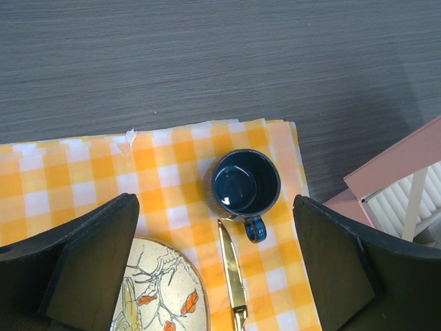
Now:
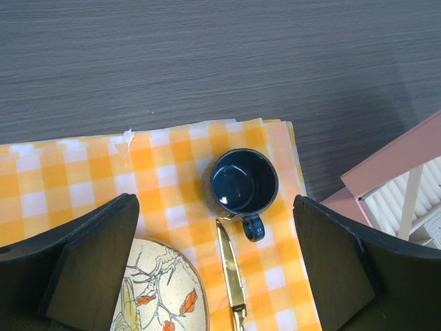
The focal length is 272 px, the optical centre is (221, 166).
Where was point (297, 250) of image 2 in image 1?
[298, 251]
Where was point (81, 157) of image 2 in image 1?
[84, 157]
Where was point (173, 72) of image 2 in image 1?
[176, 71]
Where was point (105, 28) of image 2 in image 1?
[108, 28]
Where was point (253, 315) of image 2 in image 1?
[254, 316]
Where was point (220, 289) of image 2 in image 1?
[222, 290]
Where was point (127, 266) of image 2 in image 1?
[128, 266]
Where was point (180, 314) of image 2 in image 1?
[181, 315]
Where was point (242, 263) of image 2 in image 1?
[244, 264]
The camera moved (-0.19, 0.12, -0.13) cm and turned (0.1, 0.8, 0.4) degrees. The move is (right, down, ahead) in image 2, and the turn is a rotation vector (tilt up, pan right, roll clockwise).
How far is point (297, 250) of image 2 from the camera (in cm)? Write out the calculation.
Match in image 1: (298, 251)
Lens distortion: small
Corrected for the turn = (298, 251) rotated by (-0.1, -0.8, -0.4) degrees = (295, 251)
Shift in x = 295 - 297 = -2 px, too small to triangulate
Estimated depth: about 34.7 cm
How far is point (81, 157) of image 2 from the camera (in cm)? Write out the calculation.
Match in image 1: (84, 157)
Lens distortion: small
Corrected for the turn = (84, 157) rotated by (-0.1, -0.8, -0.4) degrees = (79, 158)
Shift in x = 79 - 81 = -2 px, too small to triangulate
Estimated depth: about 31.9 cm
